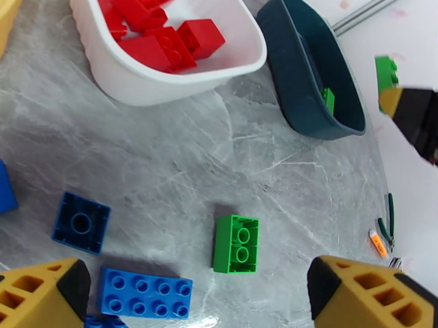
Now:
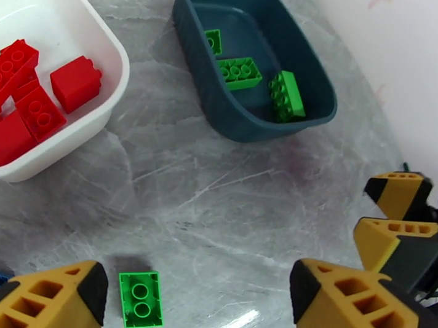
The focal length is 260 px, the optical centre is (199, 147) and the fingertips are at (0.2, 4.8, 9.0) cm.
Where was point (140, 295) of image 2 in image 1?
[243, 240]
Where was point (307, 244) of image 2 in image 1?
[331, 229]
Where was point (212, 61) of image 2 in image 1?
[307, 63]
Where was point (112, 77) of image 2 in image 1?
[236, 49]
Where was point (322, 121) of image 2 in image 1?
[359, 133]
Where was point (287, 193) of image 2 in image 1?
[323, 184]
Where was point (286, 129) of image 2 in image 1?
[345, 130]
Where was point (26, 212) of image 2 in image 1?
[131, 140]
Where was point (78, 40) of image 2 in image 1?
[196, 5]
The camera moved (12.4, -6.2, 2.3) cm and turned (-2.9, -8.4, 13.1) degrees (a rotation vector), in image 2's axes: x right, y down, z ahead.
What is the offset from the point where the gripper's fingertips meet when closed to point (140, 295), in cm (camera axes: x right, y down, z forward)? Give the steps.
In image 1: (243, 240)
Lens distortion: too large to triangulate
Estimated depth ≈ 17.3 cm
Right of the camera ≈ -4.6 cm
Down from the camera ≈ 11.6 cm
From the fingertips = (right, down, depth) - fingertips = (-4.6, 11.6, 17.3) - (0.2, 4.8, 9.0) = (-4.8, 6.8, 8.3) cm
If I closed now, would that point be between the fingertips? no
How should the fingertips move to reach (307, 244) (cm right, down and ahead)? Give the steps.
In image 1: (331, 229)
Lens distortion: too large to triangulate
Estimated depth ≈ 26.4 cm
Right of the camera ≈ 12.5 cm
Down from the camera ≈ 11.2 cm
From the fingertips = (right, down, depth) - fingertips = (12.5, 11.2, 26.4) - (0.2, 4.8, 9.0) = (12.3, 6.4, 17.4) cm
If I closed now, would that point be between the fingertips? no
